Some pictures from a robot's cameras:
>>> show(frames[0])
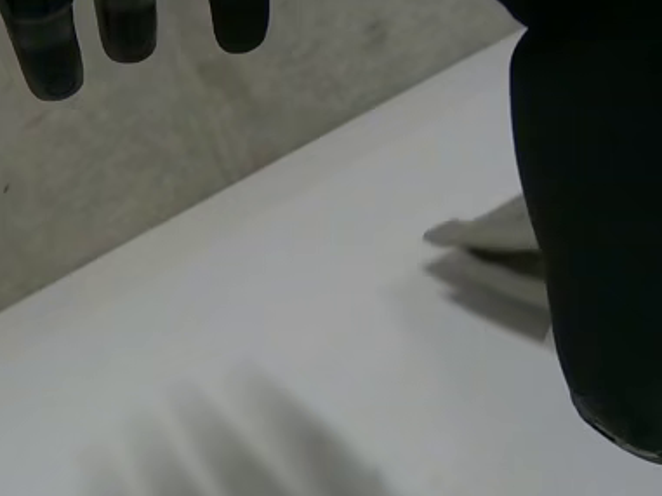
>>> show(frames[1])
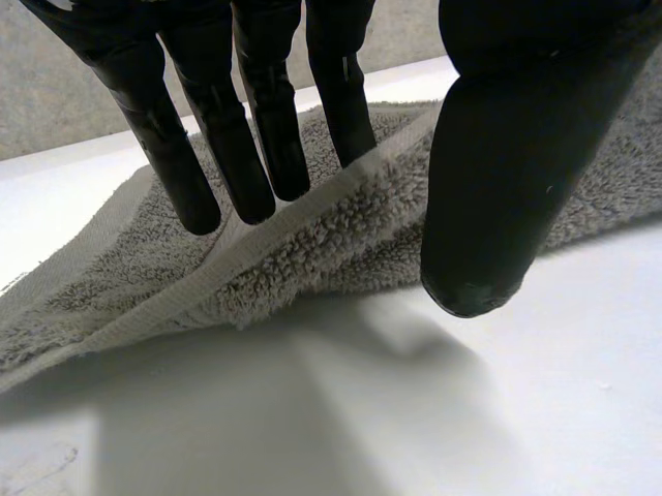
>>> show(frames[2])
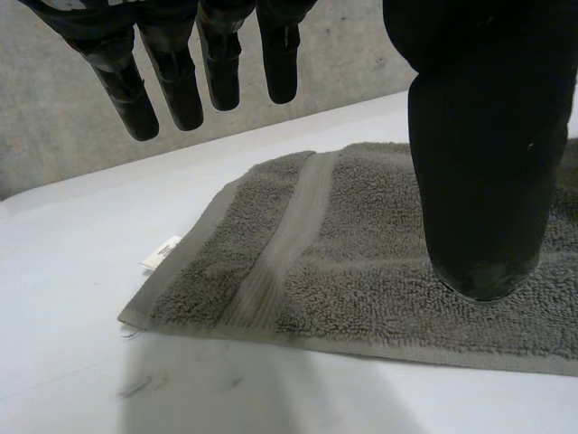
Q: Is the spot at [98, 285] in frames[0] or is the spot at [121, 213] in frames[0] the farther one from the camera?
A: The spot at [121, 213] in frames[0], it's more distant.
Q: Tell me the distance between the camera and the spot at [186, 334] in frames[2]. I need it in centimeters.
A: It's roughly 20.8 cm from the lens.
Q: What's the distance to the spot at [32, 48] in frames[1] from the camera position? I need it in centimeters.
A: Approximately 50.5 cm.
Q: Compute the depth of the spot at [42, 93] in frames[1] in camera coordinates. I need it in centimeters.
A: Depth: 52.7 cm.
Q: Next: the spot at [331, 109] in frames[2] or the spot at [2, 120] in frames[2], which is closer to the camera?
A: The spot at [2, 120] in frames[2], by the look of it.
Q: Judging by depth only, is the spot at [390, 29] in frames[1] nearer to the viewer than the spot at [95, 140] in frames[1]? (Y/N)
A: N
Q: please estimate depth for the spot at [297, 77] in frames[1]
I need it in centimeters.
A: Somewhere near 67.0 cm.
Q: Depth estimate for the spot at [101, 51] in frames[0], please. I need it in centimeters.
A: It's roughly 64.7 cm from the lens.
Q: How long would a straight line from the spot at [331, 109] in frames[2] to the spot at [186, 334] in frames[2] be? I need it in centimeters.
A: Estimated: 64.7 cm.
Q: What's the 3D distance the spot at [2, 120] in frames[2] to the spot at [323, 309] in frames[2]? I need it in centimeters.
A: 67.4 cm
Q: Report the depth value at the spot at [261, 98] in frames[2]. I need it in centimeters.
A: It's roughly 71.3 cm from the lens.
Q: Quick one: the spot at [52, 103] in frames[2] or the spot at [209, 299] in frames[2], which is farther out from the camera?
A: Looks like the spot at [52, 103] in frames[2].
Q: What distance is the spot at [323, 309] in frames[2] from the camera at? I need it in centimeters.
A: The camera is 19.9 cm from the spot at [323, 309] in frames[2].
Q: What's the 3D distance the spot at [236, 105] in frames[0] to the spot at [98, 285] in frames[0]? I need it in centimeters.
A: About 25.2 cm.
